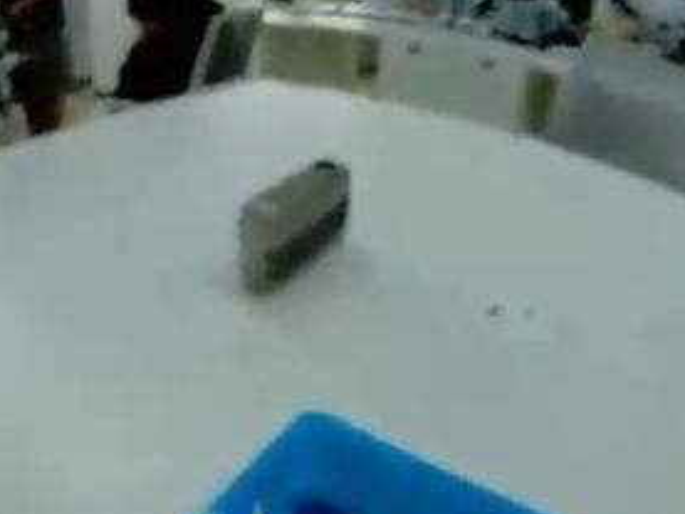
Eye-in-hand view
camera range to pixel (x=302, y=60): 338.8cm
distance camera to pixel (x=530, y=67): 218.4cm
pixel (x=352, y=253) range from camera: 44.1cm
